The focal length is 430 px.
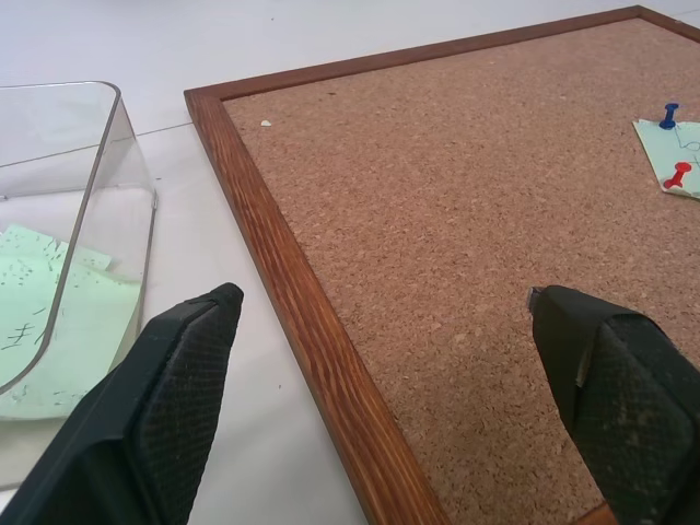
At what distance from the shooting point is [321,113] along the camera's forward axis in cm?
24.6

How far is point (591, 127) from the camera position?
245mm

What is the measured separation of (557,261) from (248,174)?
14.6 centimetres

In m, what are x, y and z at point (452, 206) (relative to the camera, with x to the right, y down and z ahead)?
(0.047, -0.027, 0.198)

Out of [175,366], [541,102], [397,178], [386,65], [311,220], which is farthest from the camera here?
[386,65]

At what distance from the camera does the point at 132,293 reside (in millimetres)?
166

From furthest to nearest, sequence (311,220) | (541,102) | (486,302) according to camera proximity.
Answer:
(541,102) → (311,220) → (486,302)

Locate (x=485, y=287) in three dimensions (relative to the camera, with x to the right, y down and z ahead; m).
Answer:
(0.053, 0.009, 0.169)

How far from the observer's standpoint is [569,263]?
0.178 metres

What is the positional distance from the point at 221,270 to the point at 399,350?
0.266 feet

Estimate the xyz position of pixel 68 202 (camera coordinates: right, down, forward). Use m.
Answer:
(-0.138, -0.030, 0.210)

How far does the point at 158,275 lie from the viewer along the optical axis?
177mm

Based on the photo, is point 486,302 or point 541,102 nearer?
point 486,302

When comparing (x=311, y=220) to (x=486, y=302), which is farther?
(x=311, y=220)

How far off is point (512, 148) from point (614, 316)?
0.175 m

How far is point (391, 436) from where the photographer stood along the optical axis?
132mm

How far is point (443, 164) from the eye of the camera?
0.714ft

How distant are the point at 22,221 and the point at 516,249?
223 millimetres

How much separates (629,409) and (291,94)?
24.5cm

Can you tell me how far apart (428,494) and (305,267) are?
9.1 centimetres

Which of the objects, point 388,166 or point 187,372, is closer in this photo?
point 187,372

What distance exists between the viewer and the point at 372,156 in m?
0.221

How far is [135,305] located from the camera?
0.164 m
